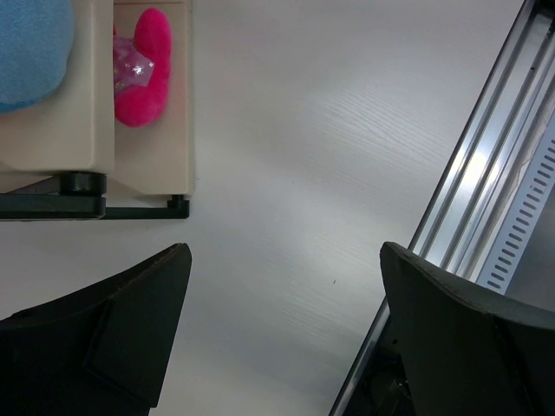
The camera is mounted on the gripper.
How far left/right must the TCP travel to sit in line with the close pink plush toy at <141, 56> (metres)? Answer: 0.144 metres to the left.
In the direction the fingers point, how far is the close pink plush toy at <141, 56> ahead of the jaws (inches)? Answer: 9.8 inches.
